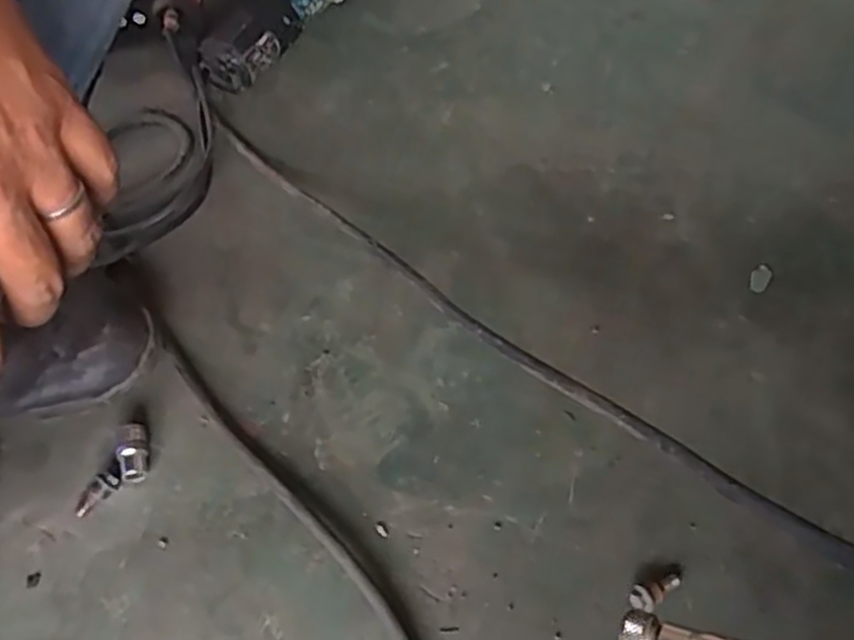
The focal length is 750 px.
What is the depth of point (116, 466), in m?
0.541
